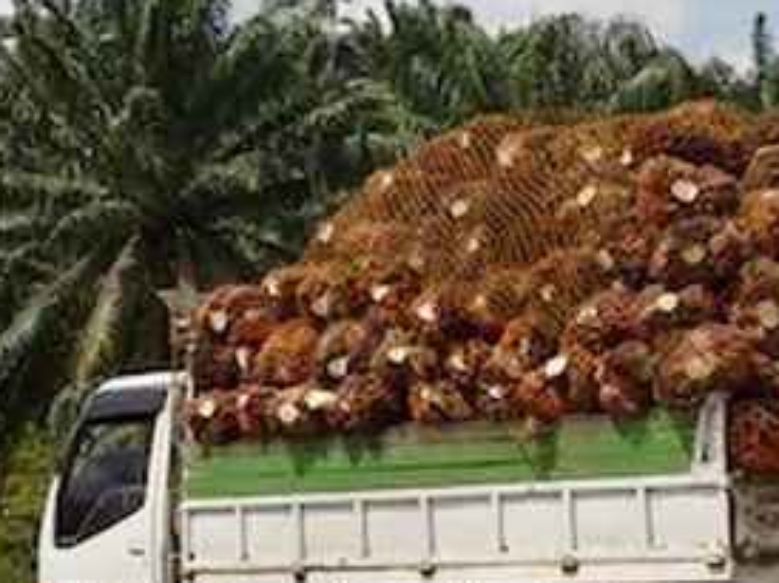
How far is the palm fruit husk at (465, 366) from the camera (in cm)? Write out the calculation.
Opposite edges: (477, 337), (477, 395)
True size ≈ 30.1 cm
Size in the image = 395 − 337 = 58 px
Focal length ≈ 2500 px
Distance from the camera = focal length × true size / size in the image = 2500 × 30.1 / 58 = 1297.4 cm
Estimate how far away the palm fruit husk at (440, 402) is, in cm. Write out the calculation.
Opposite edges: (409, 406), (472, 406)
True size ≈ 32.5 cm
Size in the image = 472 − 409 = 63 px
Distance from the camera = focal length × true size / size in the image = 2500 × 32.5 / 63 = 1289.7 cm
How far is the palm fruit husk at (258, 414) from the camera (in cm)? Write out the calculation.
Opposite edges: (255, 385), (255, 441)
True size ≈ 31.0 cm
Size in the image = 441 − 385 = 56 px
Distance from the camera = focal length × true size / size in the image = 2500 × 31.0 / 56 = 1383.9 cm
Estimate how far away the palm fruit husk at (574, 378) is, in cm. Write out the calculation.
Opposite edges: (574, 343), (574, 414)
True size ≈ 34.6 cm
Size in the image = 414 − 343 = 71 px
Distance from the camera = focal length × true size / size in the image = 2500 × 34.6 / 71 = 1218.3 cm
